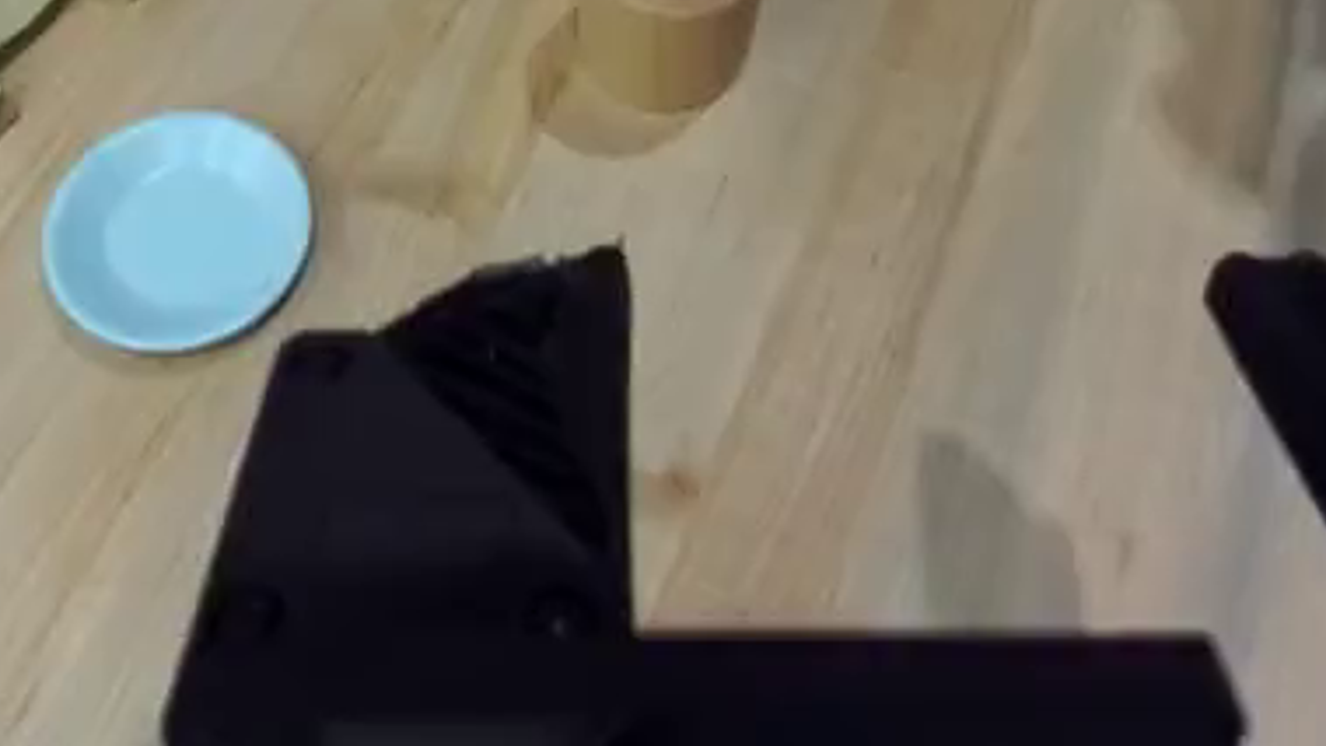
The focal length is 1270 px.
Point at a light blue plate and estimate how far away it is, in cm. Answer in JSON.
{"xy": [180, 197], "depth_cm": 39.6}
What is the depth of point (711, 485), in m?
0.37
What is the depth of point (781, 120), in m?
0.42
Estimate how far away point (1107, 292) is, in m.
0.40
